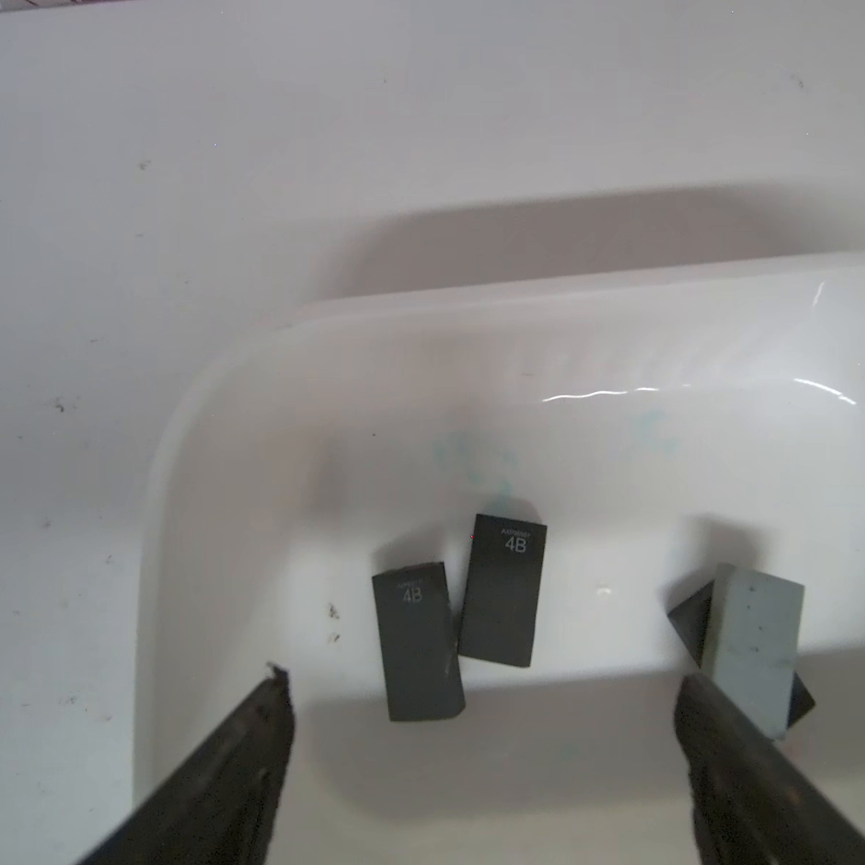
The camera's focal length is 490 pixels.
How far does the TCP still need to travel forward to reach the level of the grey-blue eraser at (753,644)? I need it in cm. Tell me briefly.

About 4.3 cm, forward only.

Relative to the gripper, is the grey-blue eraser at (753,644) on the left? Write 1 for yes and 0 for no.

0

